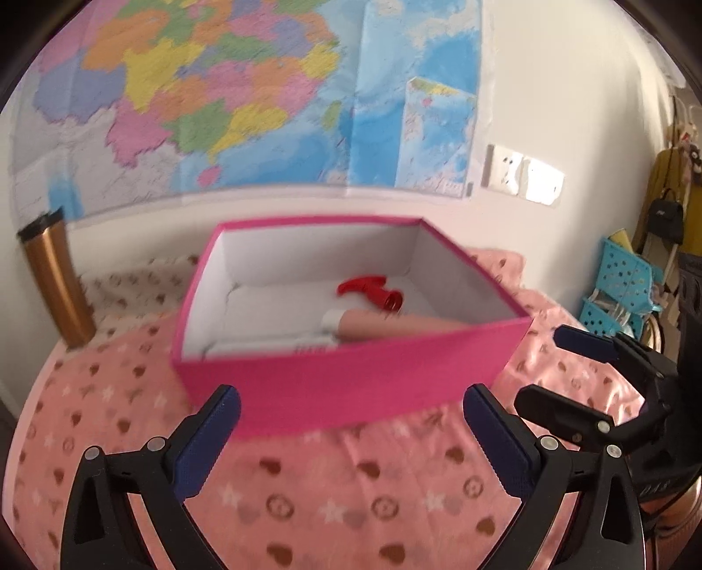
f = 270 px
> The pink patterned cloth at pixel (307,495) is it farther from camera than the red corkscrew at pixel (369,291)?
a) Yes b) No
b)
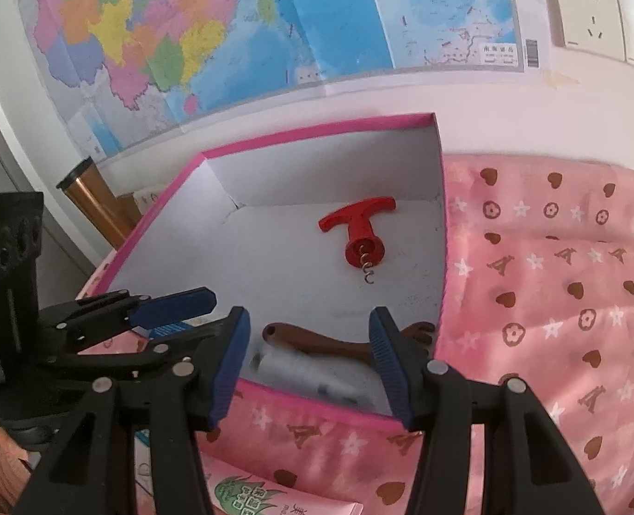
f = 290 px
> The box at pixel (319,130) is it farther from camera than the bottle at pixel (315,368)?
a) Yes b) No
a)
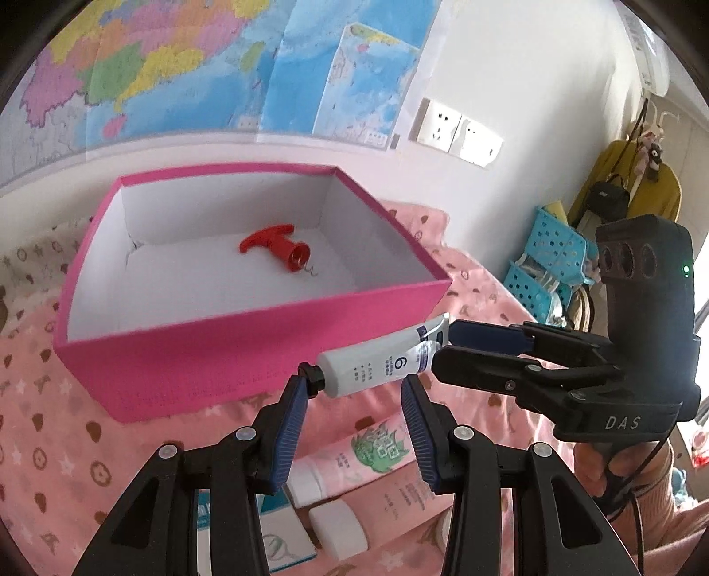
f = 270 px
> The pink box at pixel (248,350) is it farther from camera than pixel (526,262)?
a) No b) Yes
a)
